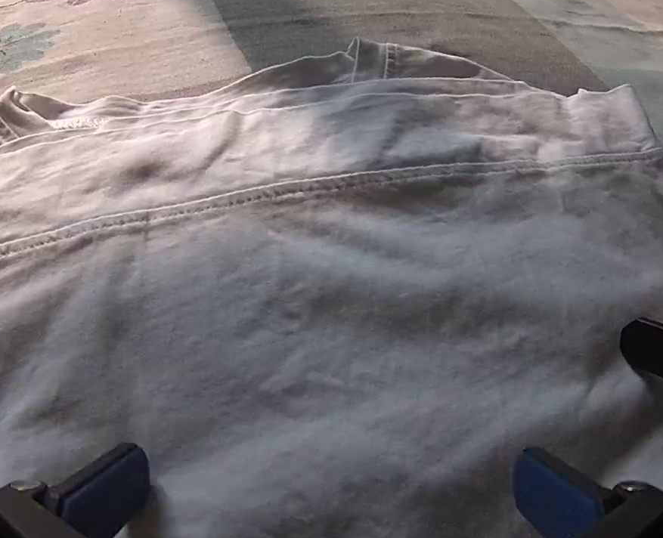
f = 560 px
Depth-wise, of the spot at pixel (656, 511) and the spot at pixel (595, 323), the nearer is the spot at pixel (656, 511).
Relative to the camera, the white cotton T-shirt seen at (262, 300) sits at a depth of 18 centimetres.
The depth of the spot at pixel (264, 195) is 21 centimetres.
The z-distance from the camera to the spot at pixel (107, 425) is 15 centimetres.
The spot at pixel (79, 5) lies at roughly 30 centimetres from the camera.
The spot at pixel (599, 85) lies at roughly 33 centimetres from the camera.
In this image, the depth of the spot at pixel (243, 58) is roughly 28 centimetres.
